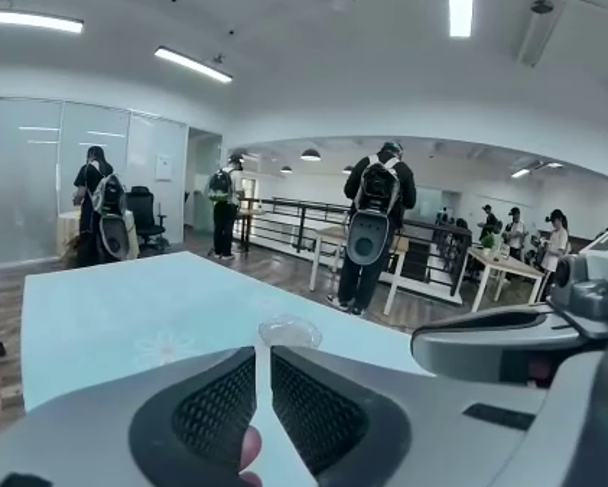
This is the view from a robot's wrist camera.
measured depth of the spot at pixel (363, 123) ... 9.5 ft
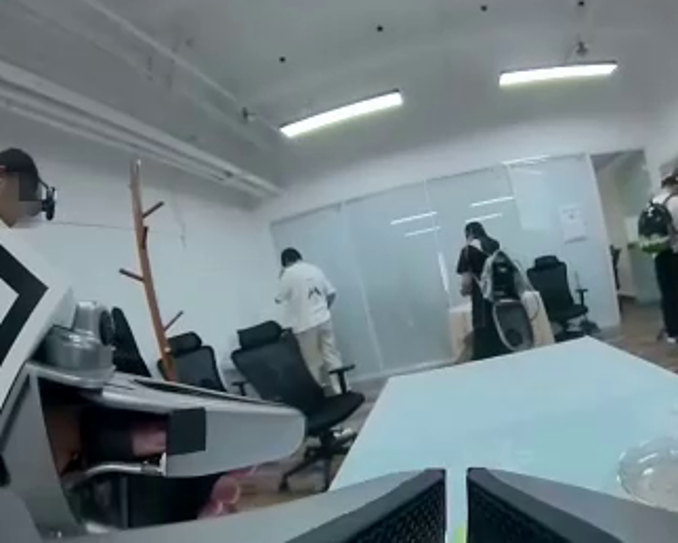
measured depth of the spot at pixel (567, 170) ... 9.7 ft
